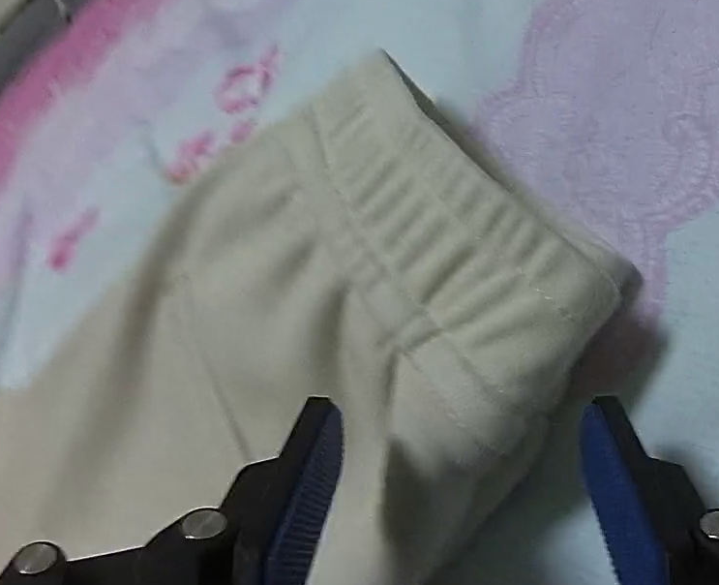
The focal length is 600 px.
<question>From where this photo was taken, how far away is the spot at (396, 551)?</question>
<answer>0.117 m</answer>
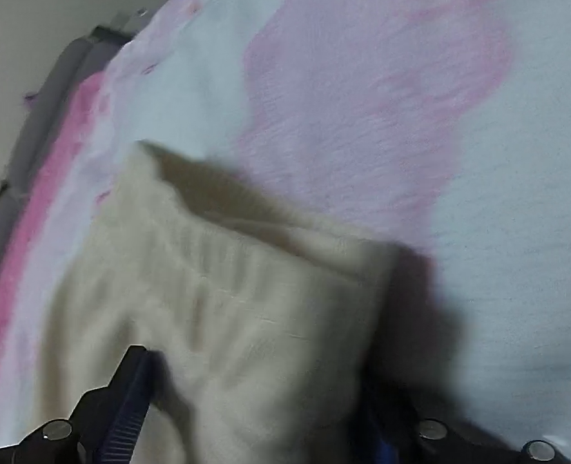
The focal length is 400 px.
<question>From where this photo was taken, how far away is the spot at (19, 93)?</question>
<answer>1.734 m</answer>
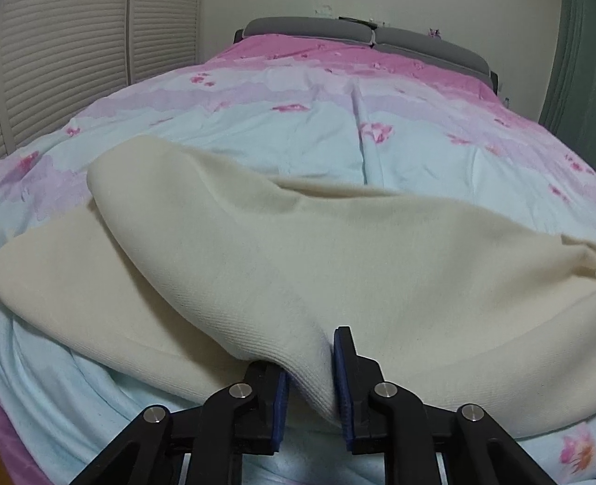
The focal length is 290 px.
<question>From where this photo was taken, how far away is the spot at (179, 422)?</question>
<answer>0.065 m</answer>
